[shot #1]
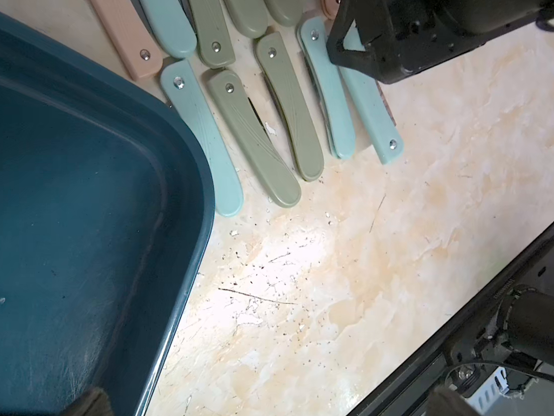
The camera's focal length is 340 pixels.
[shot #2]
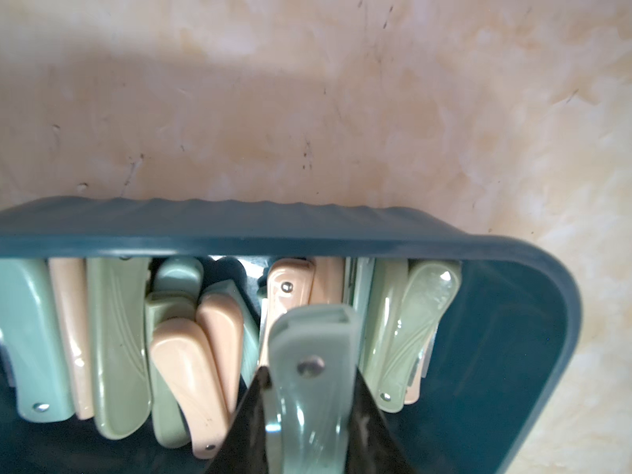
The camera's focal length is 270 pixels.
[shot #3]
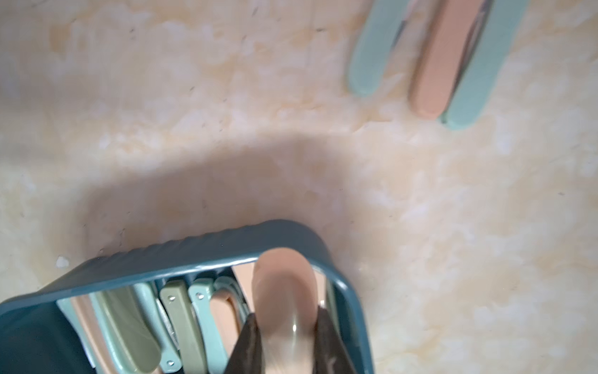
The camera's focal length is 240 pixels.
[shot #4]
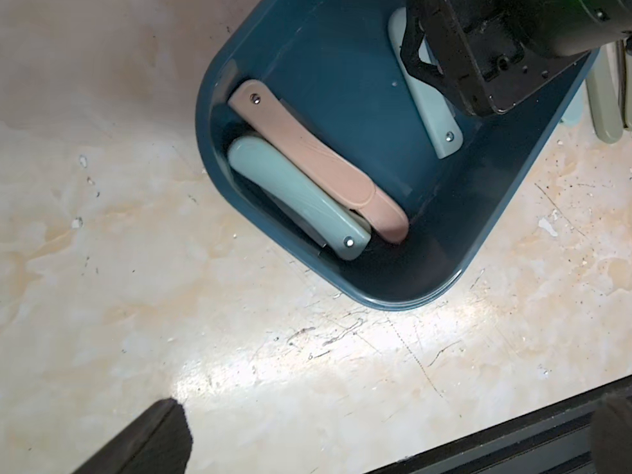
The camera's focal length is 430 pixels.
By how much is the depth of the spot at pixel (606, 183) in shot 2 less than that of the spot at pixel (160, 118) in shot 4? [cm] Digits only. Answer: 9.6
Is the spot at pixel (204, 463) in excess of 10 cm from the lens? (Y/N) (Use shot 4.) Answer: Y
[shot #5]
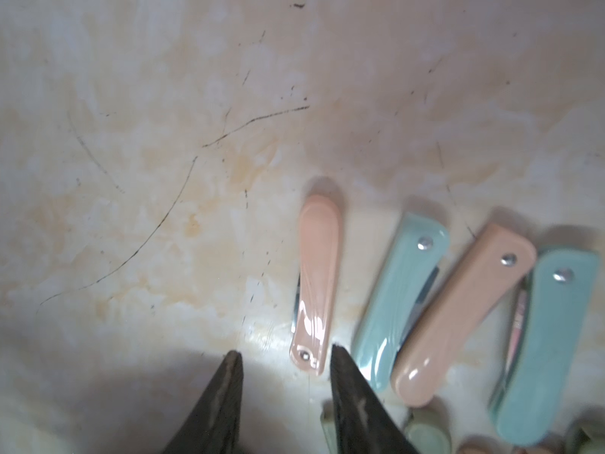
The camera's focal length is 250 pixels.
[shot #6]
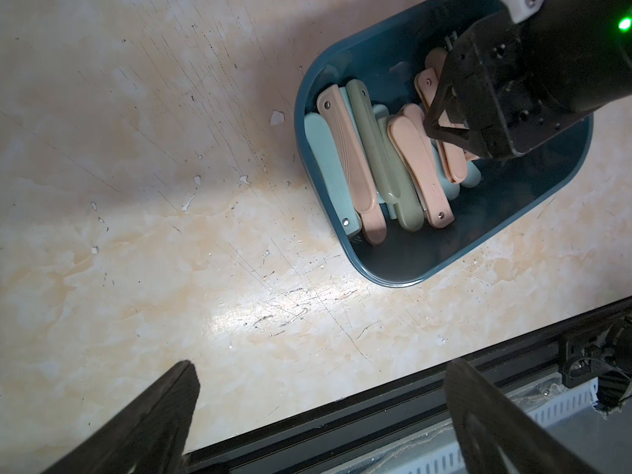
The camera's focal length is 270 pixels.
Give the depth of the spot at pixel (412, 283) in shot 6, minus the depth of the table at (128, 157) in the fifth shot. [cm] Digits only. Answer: 3.3
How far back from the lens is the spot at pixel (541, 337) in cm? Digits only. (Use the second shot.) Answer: 11.0
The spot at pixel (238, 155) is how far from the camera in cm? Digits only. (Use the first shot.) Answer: 23.7
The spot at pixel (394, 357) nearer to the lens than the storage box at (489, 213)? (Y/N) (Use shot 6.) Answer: N
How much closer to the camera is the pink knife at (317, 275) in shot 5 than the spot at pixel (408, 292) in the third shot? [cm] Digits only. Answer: 6.3
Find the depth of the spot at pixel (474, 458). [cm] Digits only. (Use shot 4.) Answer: 32.1
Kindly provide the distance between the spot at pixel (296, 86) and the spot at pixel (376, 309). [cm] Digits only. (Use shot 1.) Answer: 19.7
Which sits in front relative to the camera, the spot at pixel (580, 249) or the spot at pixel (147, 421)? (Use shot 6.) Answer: spot at pixel (147, 421)
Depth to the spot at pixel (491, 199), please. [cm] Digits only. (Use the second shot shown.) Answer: 15.0
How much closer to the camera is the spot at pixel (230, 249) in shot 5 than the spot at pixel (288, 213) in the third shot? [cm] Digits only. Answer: 2.7
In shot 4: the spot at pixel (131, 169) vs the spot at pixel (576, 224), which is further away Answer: spot at pixel (576, 224)
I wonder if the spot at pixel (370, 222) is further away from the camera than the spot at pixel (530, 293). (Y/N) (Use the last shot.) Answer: N
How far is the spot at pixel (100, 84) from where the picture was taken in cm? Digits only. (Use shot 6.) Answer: 18.4
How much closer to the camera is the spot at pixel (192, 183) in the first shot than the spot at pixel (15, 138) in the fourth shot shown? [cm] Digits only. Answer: 7.0
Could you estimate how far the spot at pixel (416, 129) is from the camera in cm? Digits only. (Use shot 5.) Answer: 12.4
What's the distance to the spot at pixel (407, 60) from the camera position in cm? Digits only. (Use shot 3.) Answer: 15.9
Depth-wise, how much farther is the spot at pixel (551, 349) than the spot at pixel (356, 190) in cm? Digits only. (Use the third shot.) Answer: 4.4
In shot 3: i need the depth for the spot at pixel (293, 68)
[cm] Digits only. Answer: 15.9
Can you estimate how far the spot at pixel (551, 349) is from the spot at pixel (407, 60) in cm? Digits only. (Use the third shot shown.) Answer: 27.4
